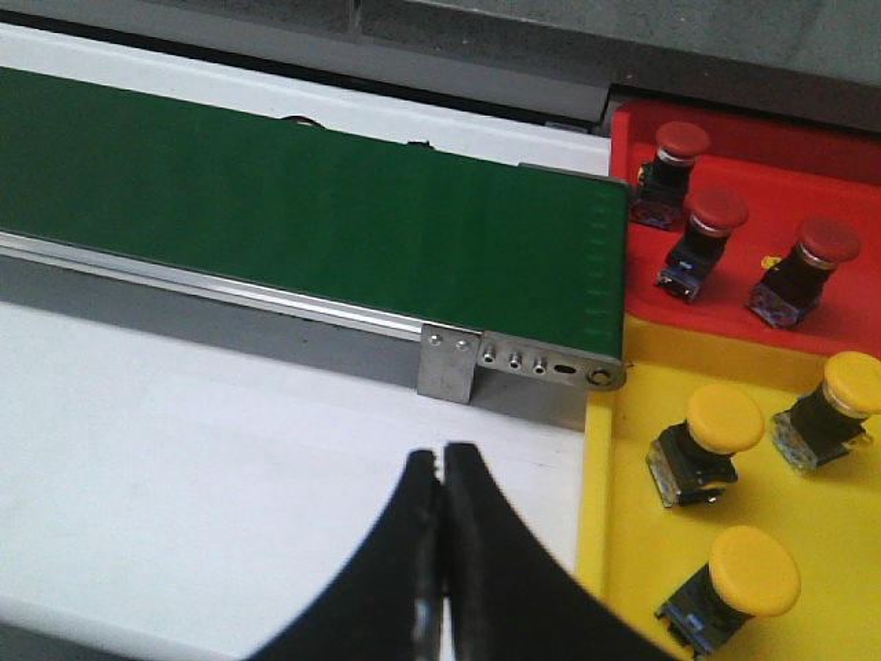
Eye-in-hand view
The red button at (680, 138), relative to the gripper: left side or right side? -> right
How far must the end effector travel sideways and vertically to aim directly at the yellow tray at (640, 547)? A rough figure will do. Write numbers in words. -> right: four inches; down: seven inches
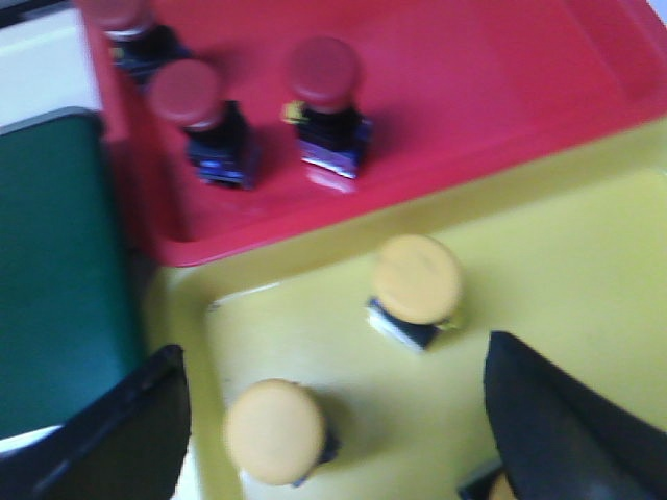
The red tray at (477, 88), relative to the gripper: left side or right side? -> right
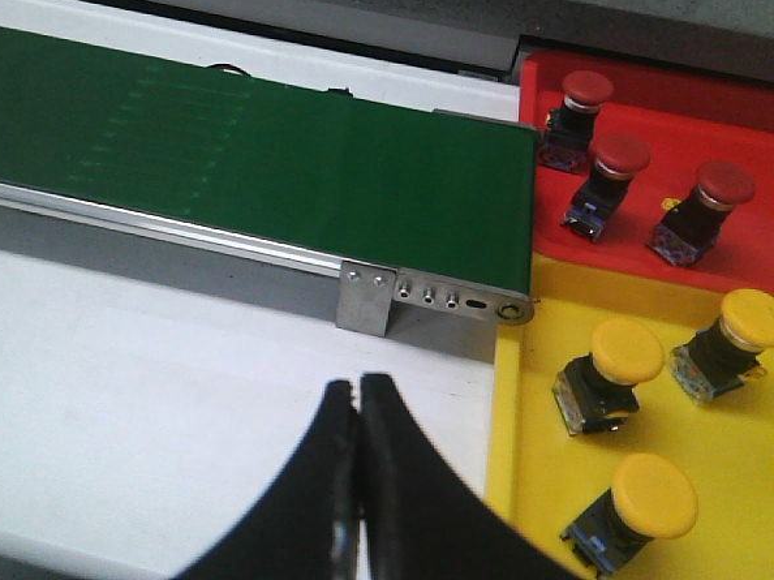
The red button at (723, 179), relative to the gripper: left side or right side? -> right
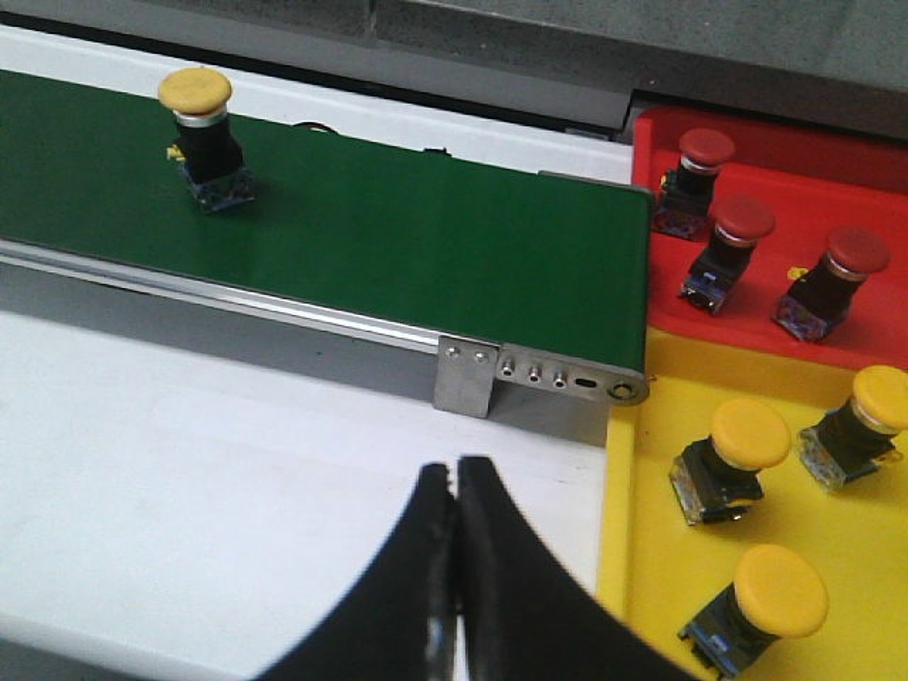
The yellow button at (781, 592), relative to the gripper: left side or right side? -> right
